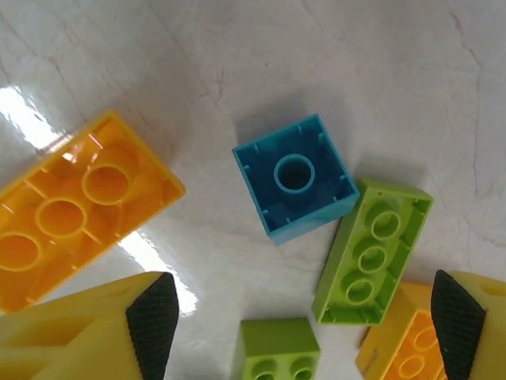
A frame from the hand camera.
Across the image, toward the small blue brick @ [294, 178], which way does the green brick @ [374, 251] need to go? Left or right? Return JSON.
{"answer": "left"}
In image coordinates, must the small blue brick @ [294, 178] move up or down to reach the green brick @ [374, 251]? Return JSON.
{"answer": "down"}
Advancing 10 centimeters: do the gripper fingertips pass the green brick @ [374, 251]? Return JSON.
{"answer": true}
